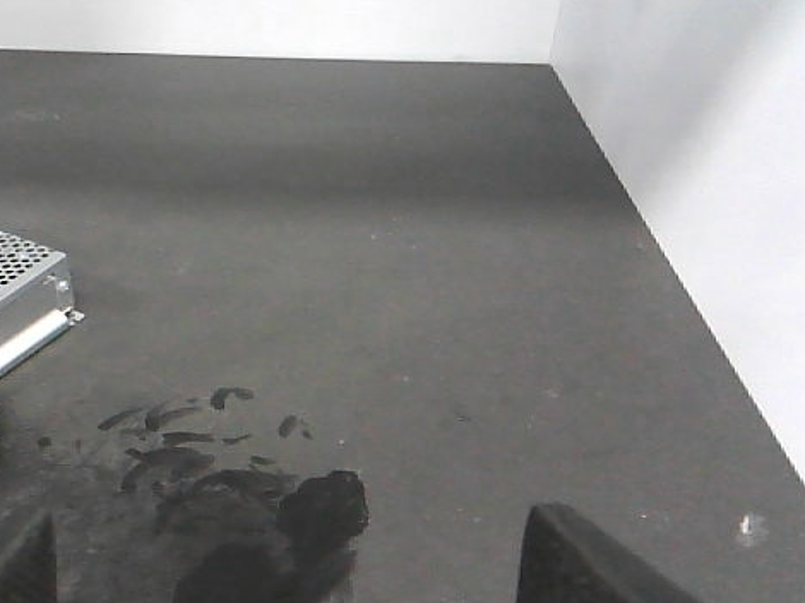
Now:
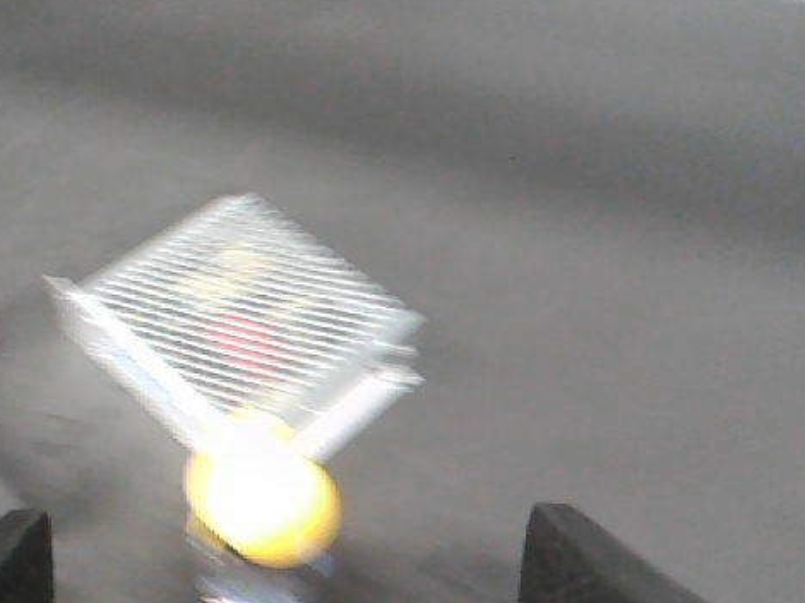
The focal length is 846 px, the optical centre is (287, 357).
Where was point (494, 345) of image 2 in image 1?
[155, 291]
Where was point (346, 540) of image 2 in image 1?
[27, 418]
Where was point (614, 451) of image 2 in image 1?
[248, 336]
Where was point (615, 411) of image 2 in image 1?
[250, 314]
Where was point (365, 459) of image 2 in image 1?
[46, 369]
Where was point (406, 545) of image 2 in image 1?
[78, 413]
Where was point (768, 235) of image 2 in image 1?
[365, 207]
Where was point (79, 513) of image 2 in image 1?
out of view
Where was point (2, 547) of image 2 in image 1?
on the gripper
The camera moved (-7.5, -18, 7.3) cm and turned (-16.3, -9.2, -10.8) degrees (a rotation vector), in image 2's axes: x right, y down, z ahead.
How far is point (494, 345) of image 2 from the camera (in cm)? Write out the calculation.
Same point in image 1: (155, 291)
Lens distortion: small
Corrected for the turn = (155, 291) rotated by (16.3, 9.2, 10.8) degrees = (327, 27)
Parallax in y = 27 - 345 = -318 px
Pixels from centre = 27 - 357 = -330 px
Depth = (focal length * move down - pixels from centre * move ahead) / parallax = (846 * (-18) - (-330) * 7.3) / (-318) = (-15228 - (-2409)) / (-318) = -12819 / (-318) = 40.3 cm
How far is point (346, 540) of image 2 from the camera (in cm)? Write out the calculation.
Same point in image 1: (27, 418)
Lens distortion: small
Corrected for the turn = (27, 418) rotated by (16.3, 9.2, 10.8) degrees = (181, 140)
Parallax in y = 140 - 540 = -400 px
Pixels from centre = 140 - 357 = -217 px
Depth = (focal length * move down - pixels from centre * move ahead) / parallax = (846 * (-18) - (-217) * 7.3) / (-400) = (-15228 - (-1584.1)) / (-400) = -13643.9 / (-400) = 34.1 cm
